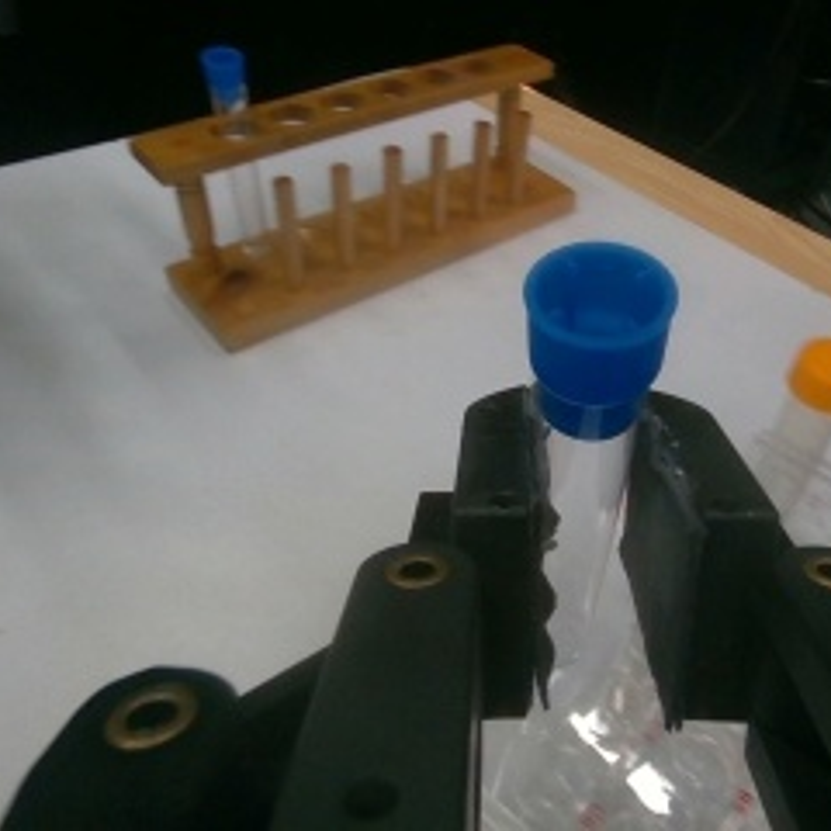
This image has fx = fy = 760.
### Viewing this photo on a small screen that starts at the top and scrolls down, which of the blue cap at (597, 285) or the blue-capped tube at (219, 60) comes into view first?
the blue-capped tube

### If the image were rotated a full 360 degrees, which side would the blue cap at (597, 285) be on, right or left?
right

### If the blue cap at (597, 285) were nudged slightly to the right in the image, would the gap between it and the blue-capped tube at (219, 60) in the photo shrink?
no

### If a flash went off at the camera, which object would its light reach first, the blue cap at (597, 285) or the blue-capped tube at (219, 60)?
the blue cap

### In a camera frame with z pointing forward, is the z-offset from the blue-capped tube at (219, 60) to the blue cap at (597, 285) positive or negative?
negative

